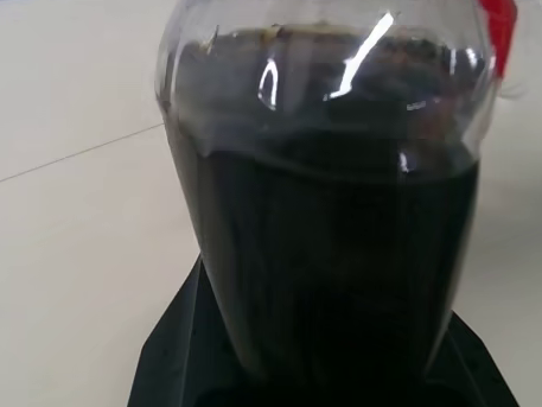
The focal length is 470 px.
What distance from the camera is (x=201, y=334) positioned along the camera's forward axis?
6.4 centimetres

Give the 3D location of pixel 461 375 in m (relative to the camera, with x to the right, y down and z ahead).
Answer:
(0.027, 0.024, 0.067)

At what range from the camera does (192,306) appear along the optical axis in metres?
0.068

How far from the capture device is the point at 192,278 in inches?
2.88

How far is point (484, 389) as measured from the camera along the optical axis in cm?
6.5

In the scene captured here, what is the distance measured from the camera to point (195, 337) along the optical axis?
0.208 feet

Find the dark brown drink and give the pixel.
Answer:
(332, 254)

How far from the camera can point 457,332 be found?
7.3cm

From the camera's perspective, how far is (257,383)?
0.203 feet

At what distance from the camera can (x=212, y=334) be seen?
0.211 feet
